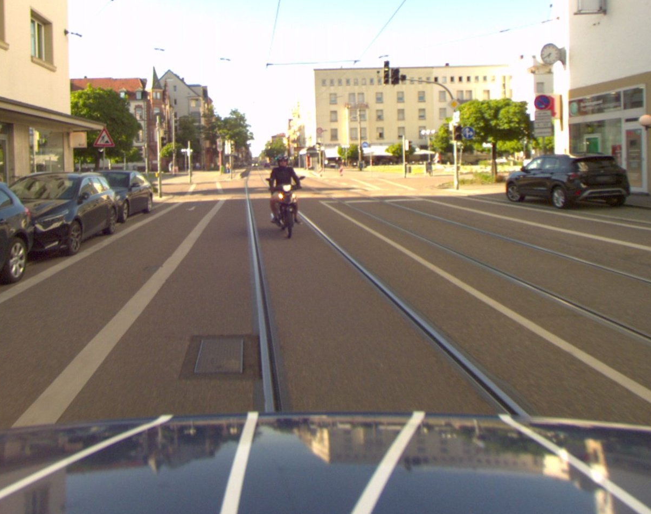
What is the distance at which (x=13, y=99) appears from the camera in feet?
44.0

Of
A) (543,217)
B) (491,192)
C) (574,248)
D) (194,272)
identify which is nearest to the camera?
(194,272)

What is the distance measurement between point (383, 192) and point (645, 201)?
9596 mm

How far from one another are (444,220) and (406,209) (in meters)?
2.93

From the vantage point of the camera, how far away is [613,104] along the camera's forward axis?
67.0ft

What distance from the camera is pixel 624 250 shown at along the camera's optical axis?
939 centimetres

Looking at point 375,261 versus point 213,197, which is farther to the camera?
point 213,197

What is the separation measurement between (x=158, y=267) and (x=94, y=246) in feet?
10.3

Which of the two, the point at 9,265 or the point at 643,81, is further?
the point at 643,81

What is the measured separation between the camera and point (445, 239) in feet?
34.8

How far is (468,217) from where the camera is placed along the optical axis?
14109 mm

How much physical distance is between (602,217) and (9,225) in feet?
45.0

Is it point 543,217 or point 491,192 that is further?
point 491,192

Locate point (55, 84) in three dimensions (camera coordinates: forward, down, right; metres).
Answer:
(16.52, -6.42, -10.25)

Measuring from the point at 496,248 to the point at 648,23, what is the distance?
38.9 ft

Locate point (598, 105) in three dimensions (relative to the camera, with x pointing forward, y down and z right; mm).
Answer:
(20417, -6113, 10611)

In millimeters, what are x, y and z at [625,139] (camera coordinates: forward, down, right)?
(17704, -4090, 9877)

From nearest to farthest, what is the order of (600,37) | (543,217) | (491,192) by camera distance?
(543,217)
(600,37)
(491,192)

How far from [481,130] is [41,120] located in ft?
73.5

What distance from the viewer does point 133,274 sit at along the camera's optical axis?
7433 mm

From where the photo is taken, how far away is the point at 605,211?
15.1m

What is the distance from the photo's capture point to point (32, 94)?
48.1 feet

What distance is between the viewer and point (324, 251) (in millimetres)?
9440
